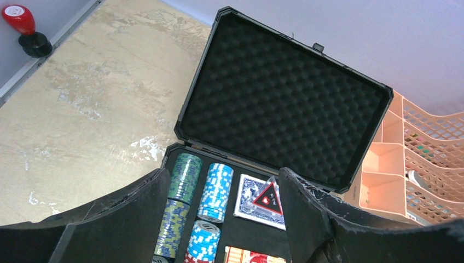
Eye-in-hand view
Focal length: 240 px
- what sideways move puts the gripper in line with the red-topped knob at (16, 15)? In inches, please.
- Looks like 12.7 inches to the left.
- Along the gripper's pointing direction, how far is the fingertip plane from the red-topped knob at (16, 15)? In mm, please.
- Approx. 290 millimeters.
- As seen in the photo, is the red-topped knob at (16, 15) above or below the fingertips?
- The red-topped knob at (16, 15) appears above the fingertips in the photo.
